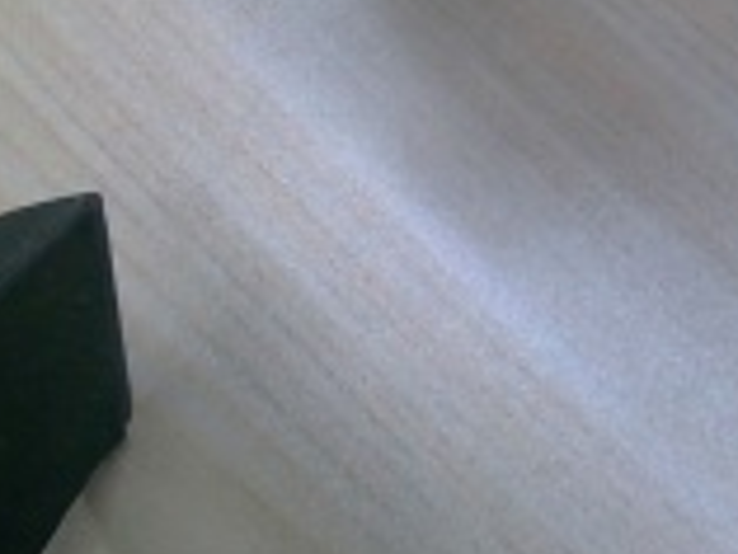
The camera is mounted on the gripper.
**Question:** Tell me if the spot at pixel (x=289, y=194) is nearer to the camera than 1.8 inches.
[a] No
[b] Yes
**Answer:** [a]

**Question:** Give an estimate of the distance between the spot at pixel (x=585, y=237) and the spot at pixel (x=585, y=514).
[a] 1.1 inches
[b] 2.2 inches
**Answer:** [a]

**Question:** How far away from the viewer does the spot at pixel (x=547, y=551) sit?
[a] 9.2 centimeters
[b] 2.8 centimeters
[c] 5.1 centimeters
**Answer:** [a]

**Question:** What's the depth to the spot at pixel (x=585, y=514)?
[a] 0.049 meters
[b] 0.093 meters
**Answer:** [b]

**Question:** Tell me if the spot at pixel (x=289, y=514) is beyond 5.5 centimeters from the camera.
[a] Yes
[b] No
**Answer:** [a]

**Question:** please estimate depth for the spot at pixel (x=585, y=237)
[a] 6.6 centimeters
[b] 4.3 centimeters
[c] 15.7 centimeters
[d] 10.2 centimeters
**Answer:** [d]

